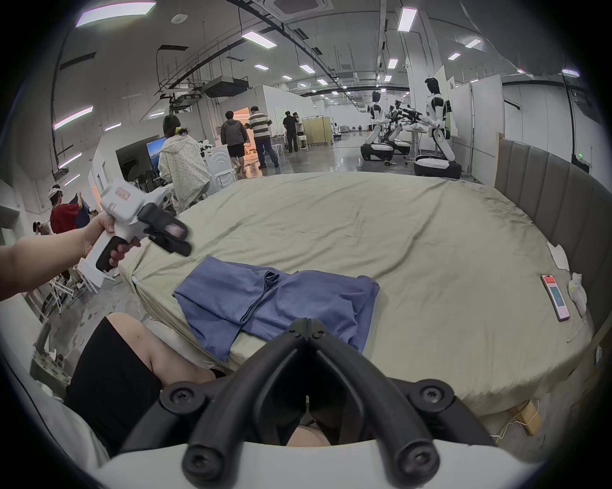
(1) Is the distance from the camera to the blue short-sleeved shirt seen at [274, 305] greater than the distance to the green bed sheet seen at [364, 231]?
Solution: no
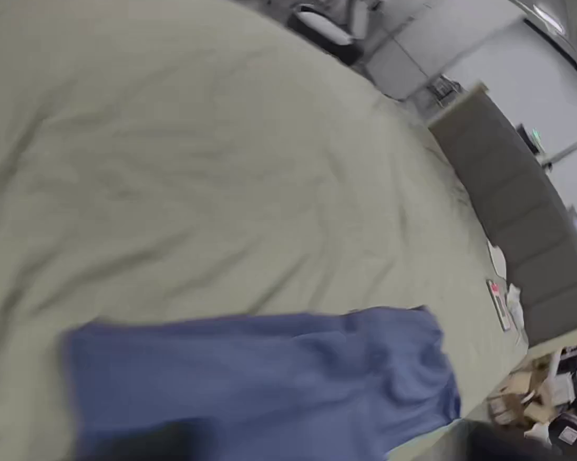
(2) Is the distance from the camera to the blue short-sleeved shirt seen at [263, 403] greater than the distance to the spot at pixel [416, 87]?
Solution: no
